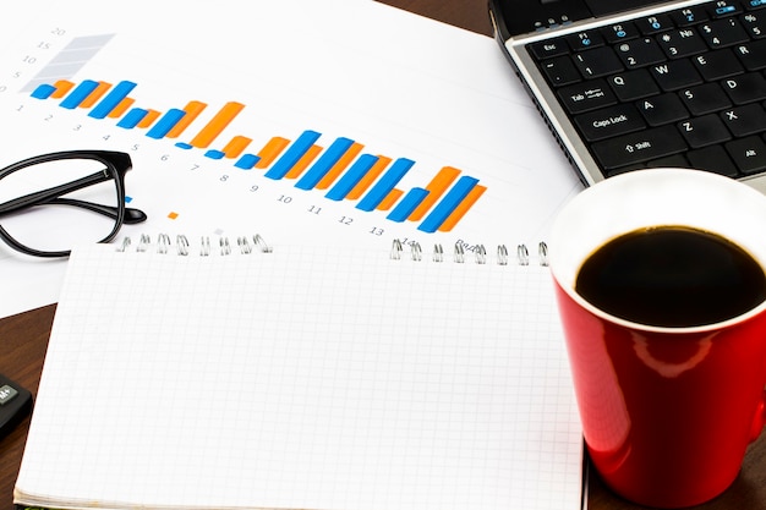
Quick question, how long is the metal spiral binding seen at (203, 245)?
0.058 m
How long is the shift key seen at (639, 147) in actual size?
0.036 m
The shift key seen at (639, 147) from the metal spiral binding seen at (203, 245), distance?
0.179 m
